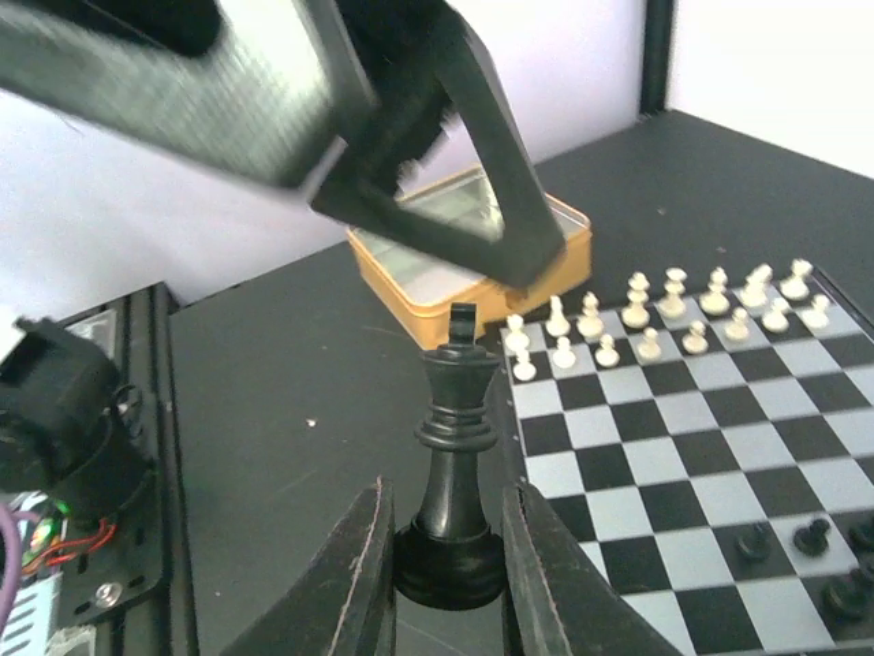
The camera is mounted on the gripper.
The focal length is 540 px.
nearer item, the black pawn @ [754, 545] vs the board	The black pawn
true width of the black pawn @ [754, 545]	2 cm
range the board @ [663, 457] to the black pawn @ [754, 545]	7 cm
